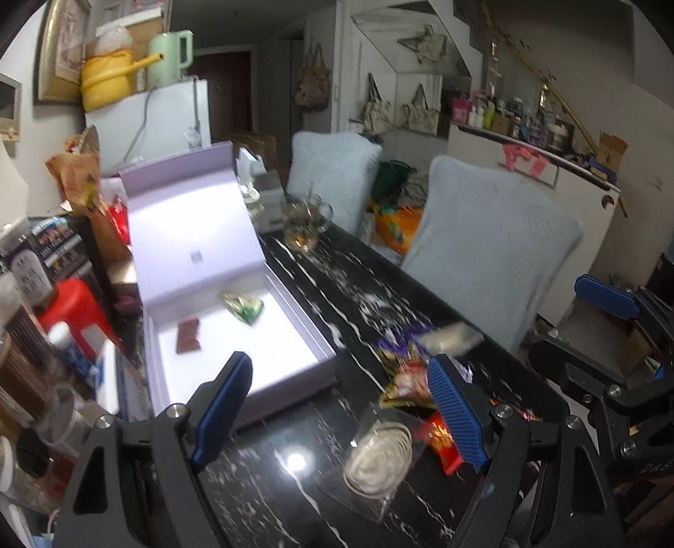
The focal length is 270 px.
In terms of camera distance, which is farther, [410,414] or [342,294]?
[342,294]

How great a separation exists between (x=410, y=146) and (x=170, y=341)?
2.39 meters

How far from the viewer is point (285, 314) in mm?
420

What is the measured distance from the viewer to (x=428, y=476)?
222mm

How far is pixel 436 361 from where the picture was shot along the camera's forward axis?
10.2 cm

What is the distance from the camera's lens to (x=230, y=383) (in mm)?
86

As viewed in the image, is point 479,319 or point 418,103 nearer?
point 479,319

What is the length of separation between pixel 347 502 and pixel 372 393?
144 millimetres

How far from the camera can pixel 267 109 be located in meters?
3.04

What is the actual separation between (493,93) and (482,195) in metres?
1.57

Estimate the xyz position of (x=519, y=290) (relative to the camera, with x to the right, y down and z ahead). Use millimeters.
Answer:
(432, 35, 535)

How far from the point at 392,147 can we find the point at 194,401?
8.382 ft

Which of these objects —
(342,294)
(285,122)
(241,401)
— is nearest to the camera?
(241,401)

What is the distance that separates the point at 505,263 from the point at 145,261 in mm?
746

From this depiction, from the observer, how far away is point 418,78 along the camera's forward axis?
77.85 inches

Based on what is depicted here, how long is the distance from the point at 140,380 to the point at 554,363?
439 mm

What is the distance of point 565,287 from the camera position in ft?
3.87

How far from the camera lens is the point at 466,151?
1.48 meters

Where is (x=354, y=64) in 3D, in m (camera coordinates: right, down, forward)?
(0.135, -1.613, 1.623)

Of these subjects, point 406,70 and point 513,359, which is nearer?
point 513,359

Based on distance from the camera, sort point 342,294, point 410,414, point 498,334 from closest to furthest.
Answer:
1. point 410,414
2. point 342,294
3. point 498,334

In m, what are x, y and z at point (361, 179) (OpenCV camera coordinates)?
(0.072, -0.277, 0.754)

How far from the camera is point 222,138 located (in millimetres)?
1342
